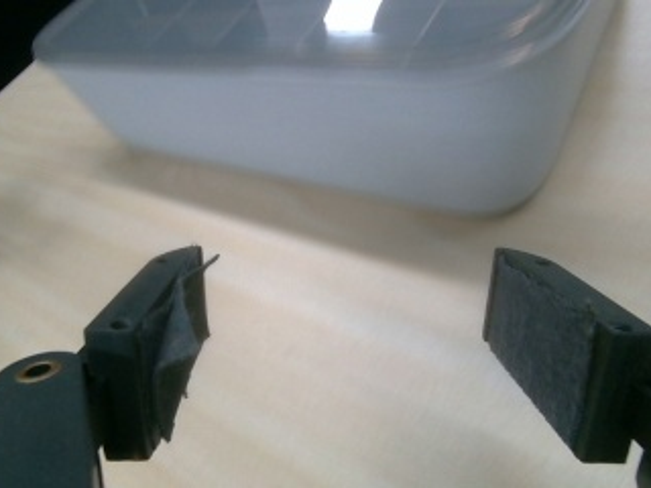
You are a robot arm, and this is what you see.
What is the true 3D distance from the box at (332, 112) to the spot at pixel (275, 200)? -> about 0.077 m
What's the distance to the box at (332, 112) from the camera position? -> about 0.184 m
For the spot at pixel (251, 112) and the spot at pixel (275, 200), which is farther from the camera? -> the spot at pixel (275, 200)
